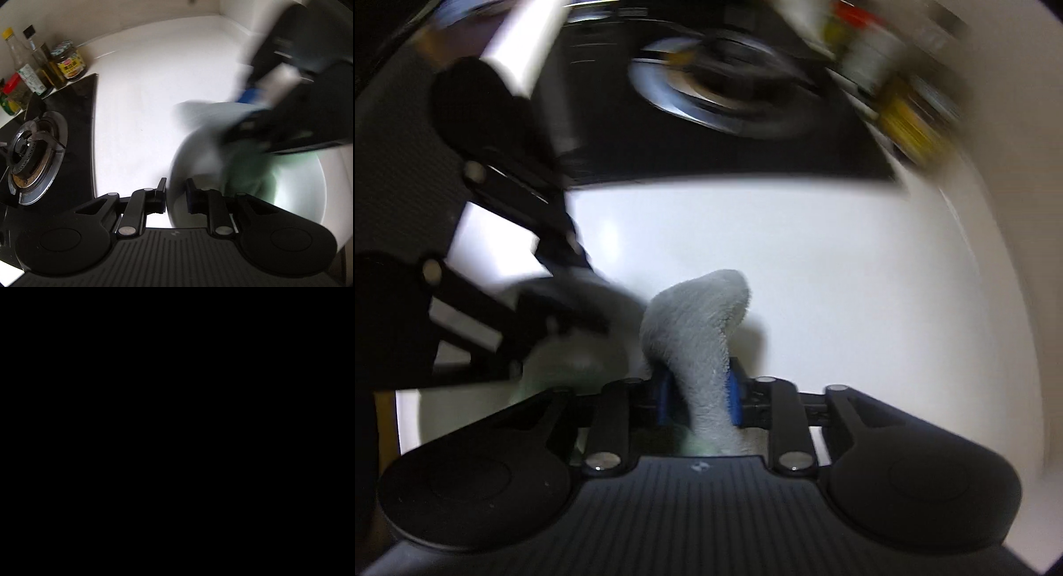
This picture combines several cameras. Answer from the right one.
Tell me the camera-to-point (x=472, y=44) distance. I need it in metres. ~0.316 metres
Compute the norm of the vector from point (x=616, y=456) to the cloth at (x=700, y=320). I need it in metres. ~0.074 metres
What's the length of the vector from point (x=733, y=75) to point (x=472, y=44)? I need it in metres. ~0.423 metres
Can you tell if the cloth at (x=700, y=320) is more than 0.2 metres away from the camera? No
